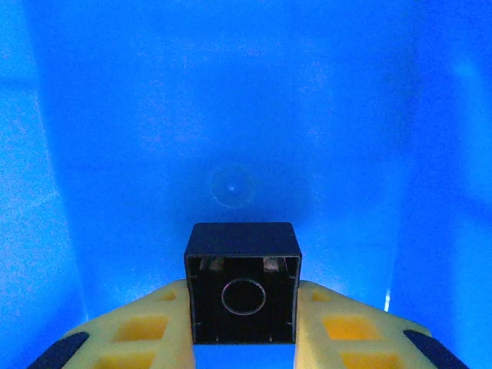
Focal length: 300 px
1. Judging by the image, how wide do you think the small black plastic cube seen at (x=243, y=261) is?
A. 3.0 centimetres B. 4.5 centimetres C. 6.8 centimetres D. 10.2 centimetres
A. 3.0 centimetres
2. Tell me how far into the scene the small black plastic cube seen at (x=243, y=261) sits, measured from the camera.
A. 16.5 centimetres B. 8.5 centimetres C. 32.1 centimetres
B. 8.5 centimetres
